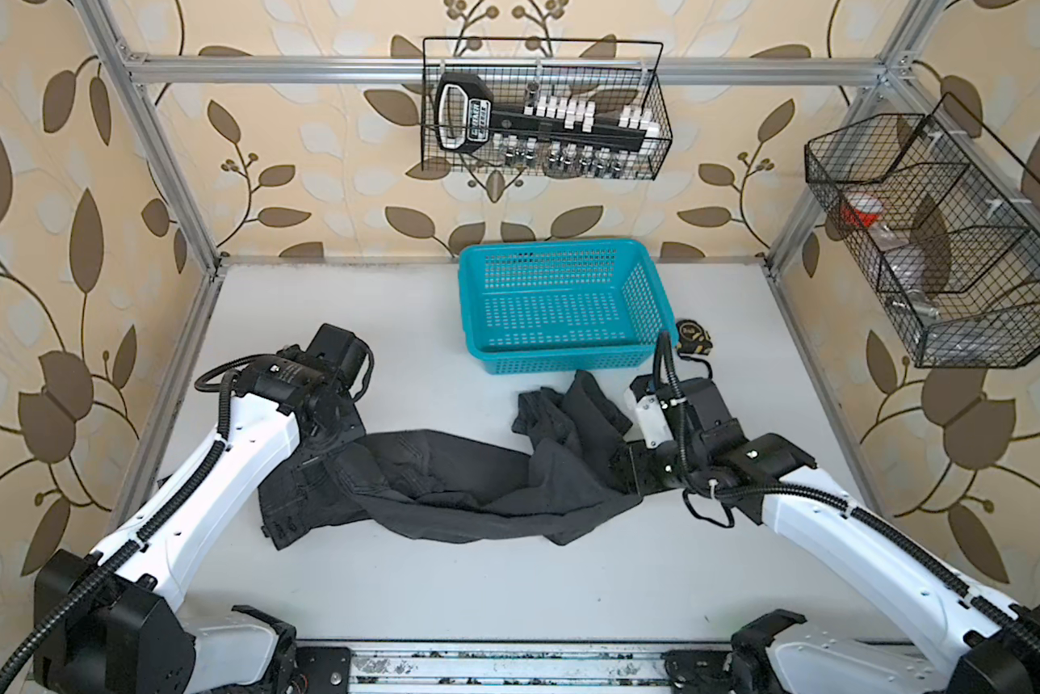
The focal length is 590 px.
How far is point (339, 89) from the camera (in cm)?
97.8
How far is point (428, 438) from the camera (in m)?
0.956
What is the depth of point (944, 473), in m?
0.849
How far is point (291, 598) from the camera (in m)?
0.844
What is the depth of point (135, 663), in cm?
39.8
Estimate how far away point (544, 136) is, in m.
0.874
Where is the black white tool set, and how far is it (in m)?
(467, 119), 0.865 m
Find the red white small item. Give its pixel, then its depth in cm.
(863, 212), 82.3 cm
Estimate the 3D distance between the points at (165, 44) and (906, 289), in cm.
110.5
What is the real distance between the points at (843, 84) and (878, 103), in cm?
6.2
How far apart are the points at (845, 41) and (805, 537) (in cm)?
77.9
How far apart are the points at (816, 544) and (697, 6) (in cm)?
74.8
